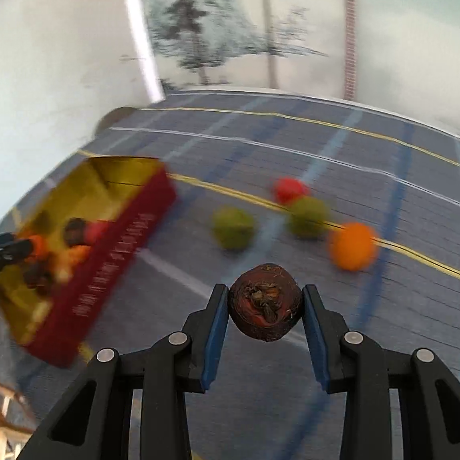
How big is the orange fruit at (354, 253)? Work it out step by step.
Physical span ~ 3.7 cm
Edges: (354, 222), (354, 270)
Span in the image = 270 - 222 = 48 px
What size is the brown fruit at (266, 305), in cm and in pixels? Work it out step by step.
Physical span ~ 3.4 cm
Edges: (245, 272), (285, 334)
Span in the image = sqrt((285 - 245)**2 + (334 - 272)**2) = 74 px
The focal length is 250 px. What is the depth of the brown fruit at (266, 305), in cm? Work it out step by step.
Distance = focal length * physical span / span in the image = 250 * 3.4 / 74 = 11.5 cm
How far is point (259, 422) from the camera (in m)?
0.117
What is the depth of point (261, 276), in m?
0.113
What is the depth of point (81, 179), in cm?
28.5
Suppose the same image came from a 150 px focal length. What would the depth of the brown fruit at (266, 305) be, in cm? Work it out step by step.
Distance = focal length * physical span / span in the image = 150 * 3.4 / 74 = 6.9 cm
